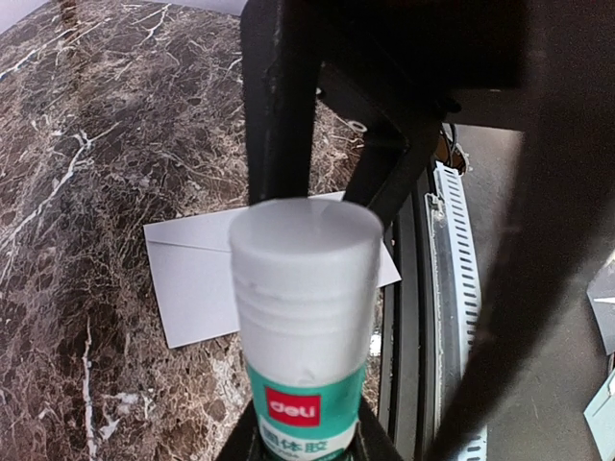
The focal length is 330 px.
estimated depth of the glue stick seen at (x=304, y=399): 2.0 inches
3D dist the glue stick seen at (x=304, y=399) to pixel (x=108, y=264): 9.7 inches
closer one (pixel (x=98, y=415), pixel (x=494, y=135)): Pixel (x=98, y=415)
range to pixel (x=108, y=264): 9.5 inches
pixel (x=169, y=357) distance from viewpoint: 8.7 inches
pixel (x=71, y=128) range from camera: 11.7 inches
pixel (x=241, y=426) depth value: 2.8 inches
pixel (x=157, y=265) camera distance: 9.9 inches
